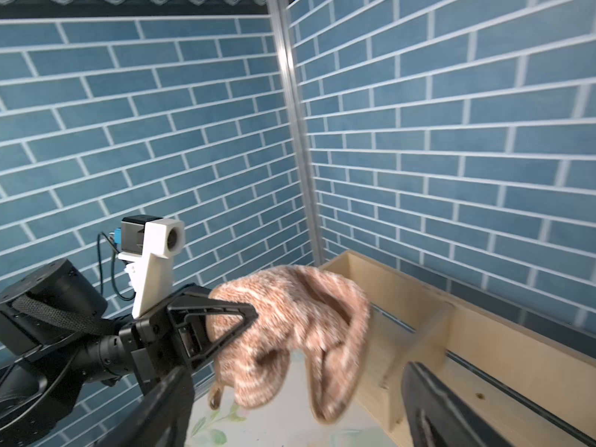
<question>The cloth located at 311,306 — how far ahead of the fingertips along the approach axis (mm)? No need to be exact.</question>
<answer>125 mm</answer>
<question>Relative to my fingertips, how far to the side is the cloth located at 311,306 (mm)? No need to be exact.</question>
<answer>Right by 17 mm</answer>
